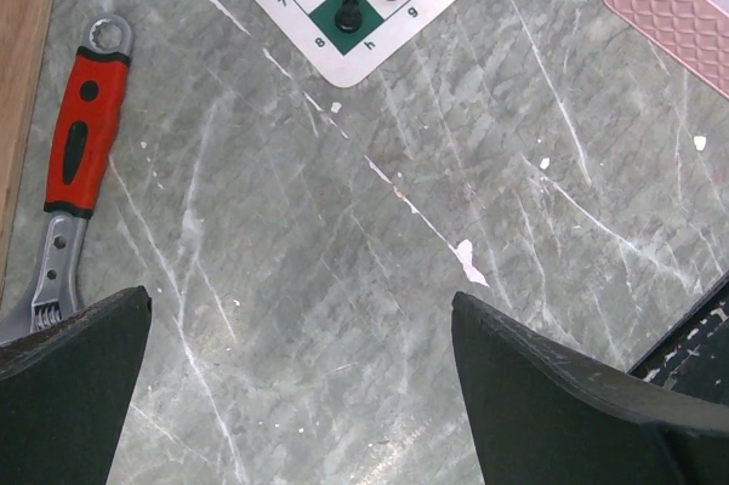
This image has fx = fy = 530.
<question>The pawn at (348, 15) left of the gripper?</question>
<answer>No</answer>
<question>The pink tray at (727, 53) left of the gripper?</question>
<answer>No</answer>
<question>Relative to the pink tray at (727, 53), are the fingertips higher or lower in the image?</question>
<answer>Lower</answer>
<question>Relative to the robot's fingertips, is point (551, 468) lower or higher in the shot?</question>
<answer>Lower</answer>
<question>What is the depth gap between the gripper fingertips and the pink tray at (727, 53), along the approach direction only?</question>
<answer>215 mm</answer>
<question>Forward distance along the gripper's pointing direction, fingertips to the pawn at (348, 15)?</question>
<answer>253 mm</answer>
